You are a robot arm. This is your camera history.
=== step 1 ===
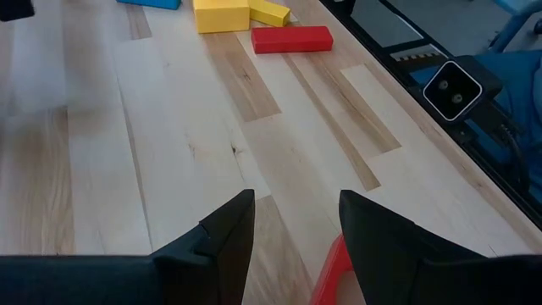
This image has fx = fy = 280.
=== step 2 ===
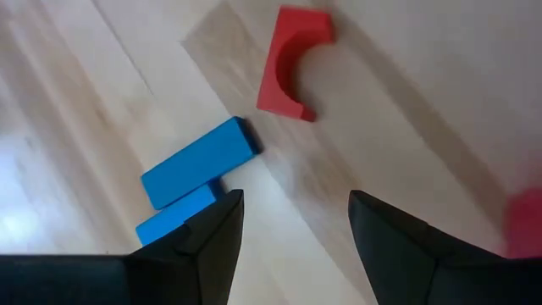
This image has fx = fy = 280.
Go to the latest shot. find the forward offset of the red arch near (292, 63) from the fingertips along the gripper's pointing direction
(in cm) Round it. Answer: It's 9 cm.
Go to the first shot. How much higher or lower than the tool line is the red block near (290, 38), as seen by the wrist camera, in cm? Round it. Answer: It's 7 cm up.
